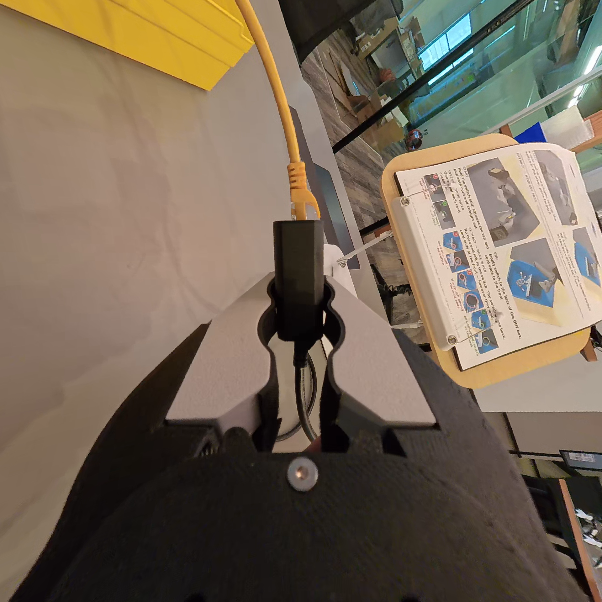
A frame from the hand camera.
**Question:** Quick one: depth of the black switch at x=297, y=277?
**Answer:** 10.6 centimetres

**Question:** Give the depth of the spot at pixel x=588, y=192 relative to the camera.
**Answer:** 268.7 centimetres

**Question:** How far from the camera would you say the spot at pixel x=105, y=174 is?
**Answer:** 23.4 centimetres

